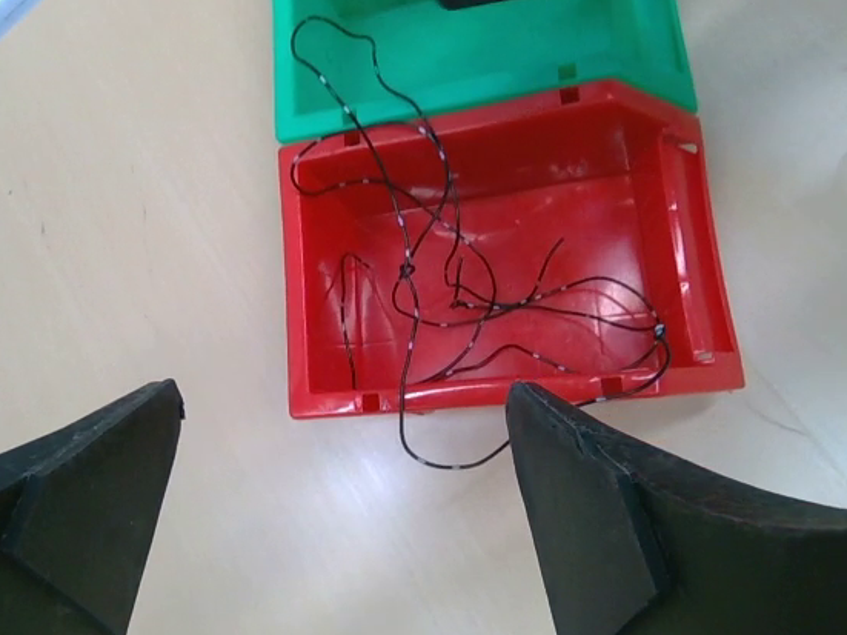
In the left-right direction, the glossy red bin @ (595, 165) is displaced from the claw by 11.4 cm to the right.
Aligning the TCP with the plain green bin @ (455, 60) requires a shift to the right.
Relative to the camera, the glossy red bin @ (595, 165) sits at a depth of 28.0 cm.
